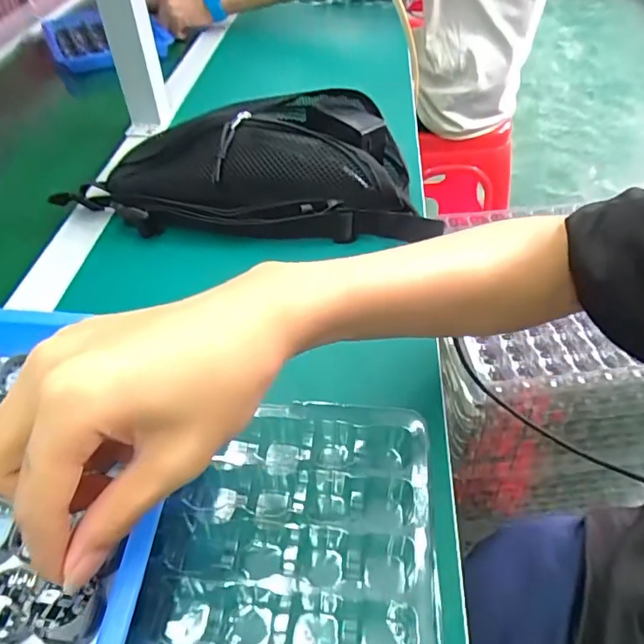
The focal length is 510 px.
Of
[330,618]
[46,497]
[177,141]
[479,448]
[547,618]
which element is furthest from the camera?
[479,448]

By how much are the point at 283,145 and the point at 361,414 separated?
0.270 metres

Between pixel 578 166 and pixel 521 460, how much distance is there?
57.46 inches

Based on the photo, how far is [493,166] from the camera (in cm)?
112.5

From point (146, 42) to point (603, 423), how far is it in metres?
0.669

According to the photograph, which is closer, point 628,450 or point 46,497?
point 46,497

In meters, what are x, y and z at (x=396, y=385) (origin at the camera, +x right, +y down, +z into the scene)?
(0.047, 0.041, 0.324)

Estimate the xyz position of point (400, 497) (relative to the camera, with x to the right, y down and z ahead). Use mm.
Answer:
(45, 101, 292)

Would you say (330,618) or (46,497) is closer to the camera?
(46,497)

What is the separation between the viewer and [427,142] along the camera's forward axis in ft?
3.484

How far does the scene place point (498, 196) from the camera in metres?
1.219

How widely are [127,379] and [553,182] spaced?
184.3cm

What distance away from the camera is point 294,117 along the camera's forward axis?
18.48 inches

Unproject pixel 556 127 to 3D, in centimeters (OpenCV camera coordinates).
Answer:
(90.0, -74.7, 194.9)

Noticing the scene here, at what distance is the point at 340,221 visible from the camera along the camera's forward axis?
44.4 cm

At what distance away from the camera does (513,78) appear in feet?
3.314

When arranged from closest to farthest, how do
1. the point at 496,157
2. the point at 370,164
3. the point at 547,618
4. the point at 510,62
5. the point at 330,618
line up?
the point at 330,618, the point at 547,618, the point at 370,164, the point at 510,62, the point at 496,157

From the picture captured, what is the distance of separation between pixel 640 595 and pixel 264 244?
0.367 metres

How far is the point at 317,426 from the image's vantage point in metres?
0.301

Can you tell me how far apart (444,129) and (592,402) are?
696 millimetres

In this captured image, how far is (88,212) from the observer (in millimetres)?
475

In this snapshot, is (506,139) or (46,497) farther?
(506,139)

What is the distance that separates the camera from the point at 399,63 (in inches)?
35.53
